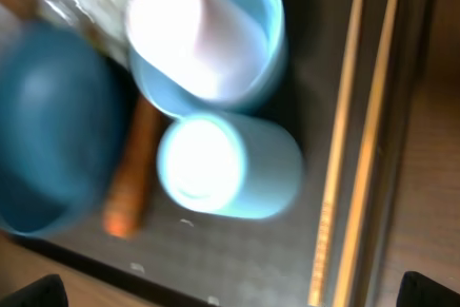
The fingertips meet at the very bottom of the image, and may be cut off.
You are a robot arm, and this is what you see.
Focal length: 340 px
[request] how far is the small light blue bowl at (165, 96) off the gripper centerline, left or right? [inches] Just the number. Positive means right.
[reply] -1.8
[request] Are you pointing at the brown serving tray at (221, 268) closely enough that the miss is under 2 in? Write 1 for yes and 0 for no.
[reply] 0
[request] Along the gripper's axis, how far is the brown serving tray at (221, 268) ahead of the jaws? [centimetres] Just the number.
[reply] 14.7
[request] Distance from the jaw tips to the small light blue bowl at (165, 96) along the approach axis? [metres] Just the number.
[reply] 0.188
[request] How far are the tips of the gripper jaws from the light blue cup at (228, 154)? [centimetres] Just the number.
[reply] 10.0
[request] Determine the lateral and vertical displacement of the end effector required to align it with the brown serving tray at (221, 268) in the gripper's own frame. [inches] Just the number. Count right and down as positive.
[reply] (-0.1, 4.3)
